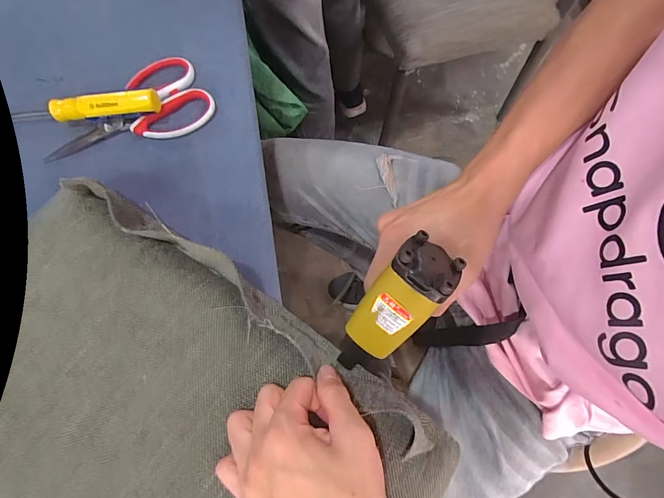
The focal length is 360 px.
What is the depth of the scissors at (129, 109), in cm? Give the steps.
Opposite edges: (45, 158), (215, 101)
Physical size across the view ≈ 20.7 cm
Apparent size = √((215 − 45)² + (158 − 101)²) = 179 px
Depth = focal length × physical size / apparent size = 360 × 20.7 / 179 = 41.6 cm
